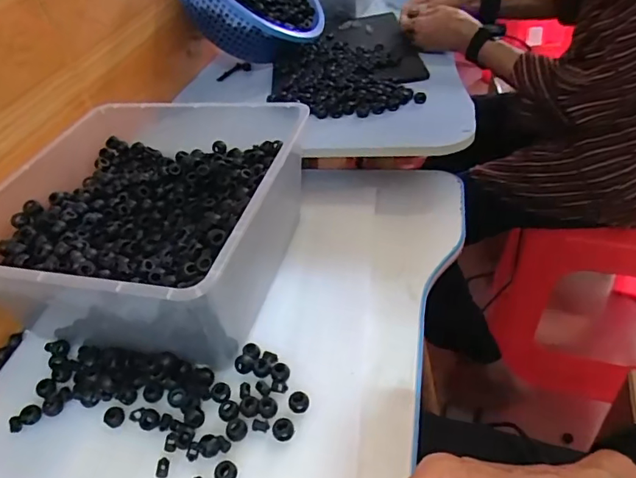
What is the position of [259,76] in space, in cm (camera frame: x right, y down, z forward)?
(-10.7, -29.6, 87.4)

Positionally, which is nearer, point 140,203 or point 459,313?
point 140,203

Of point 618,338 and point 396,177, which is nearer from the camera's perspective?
point 396,177

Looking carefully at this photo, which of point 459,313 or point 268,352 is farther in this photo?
point 459,313

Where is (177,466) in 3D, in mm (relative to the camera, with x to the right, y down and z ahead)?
(-115, 185, 392)

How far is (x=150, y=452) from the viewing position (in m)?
0.40

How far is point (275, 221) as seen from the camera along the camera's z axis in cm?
60.7

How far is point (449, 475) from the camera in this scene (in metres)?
0.26

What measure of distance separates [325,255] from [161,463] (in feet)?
0.94

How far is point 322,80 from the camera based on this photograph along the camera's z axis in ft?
2.53

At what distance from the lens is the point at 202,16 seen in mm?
787

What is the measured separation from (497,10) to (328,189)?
0.54 metres

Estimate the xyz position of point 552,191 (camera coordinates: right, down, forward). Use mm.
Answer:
(370, -75, 782)

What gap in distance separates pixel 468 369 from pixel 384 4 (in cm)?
81.4

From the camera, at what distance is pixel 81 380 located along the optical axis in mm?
461

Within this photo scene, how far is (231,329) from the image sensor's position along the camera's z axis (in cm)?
47.7

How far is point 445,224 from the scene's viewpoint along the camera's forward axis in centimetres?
59.7

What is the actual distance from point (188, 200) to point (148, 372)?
213 millimetres

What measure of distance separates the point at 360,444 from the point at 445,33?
2.220 feet

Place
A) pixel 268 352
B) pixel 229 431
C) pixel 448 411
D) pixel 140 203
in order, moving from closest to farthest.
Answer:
1. pixel 229 431
2. pixel 268 352
3. pixel 140 203
4. pixel 448 411

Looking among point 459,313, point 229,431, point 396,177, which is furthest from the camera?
point 459,313

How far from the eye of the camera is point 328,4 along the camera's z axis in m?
1.15

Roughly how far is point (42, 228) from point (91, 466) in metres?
0.24
